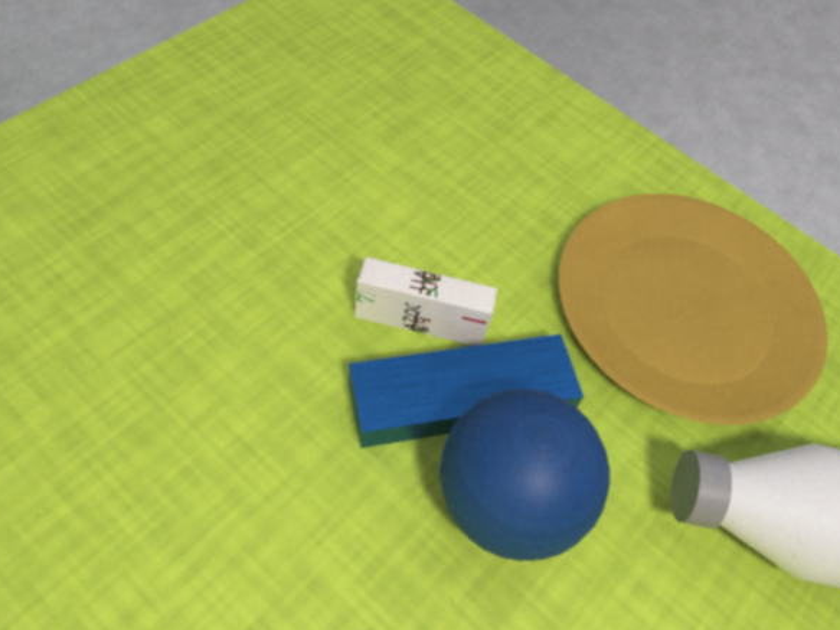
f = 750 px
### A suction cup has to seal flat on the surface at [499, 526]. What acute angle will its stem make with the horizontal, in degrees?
25

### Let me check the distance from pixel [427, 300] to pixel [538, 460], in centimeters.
10

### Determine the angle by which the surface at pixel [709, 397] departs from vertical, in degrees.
72

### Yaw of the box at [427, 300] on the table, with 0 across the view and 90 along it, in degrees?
12

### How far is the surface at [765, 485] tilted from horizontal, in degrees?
24

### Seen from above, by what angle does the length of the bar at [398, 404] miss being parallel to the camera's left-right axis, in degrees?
12

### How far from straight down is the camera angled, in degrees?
33

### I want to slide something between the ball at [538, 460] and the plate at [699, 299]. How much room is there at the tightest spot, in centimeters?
5

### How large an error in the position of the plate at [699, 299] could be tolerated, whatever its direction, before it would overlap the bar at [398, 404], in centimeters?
1

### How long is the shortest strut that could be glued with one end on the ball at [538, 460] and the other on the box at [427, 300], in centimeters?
4

